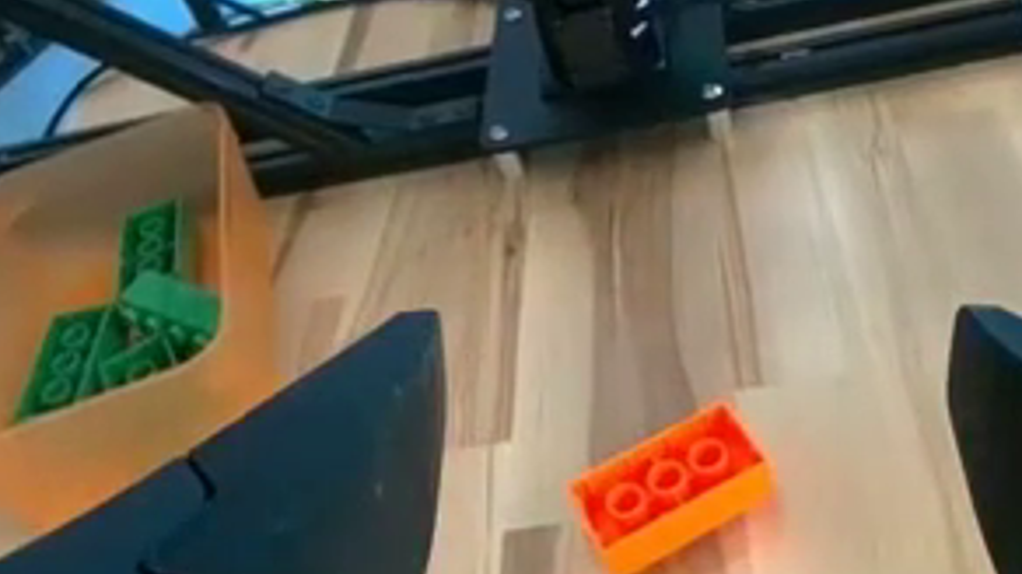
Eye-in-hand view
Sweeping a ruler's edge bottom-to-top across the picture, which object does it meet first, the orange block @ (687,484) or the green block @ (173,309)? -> the orange block
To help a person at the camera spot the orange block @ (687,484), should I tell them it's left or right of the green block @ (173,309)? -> right
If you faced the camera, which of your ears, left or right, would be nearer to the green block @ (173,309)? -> right
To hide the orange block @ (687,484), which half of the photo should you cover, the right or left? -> right
